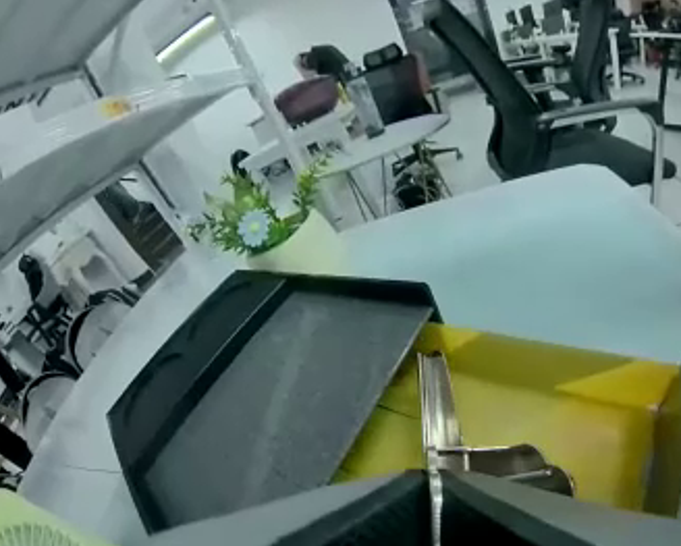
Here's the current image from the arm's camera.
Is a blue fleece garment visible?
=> No.
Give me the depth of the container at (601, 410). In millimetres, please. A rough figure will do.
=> Approx. 133 mm.
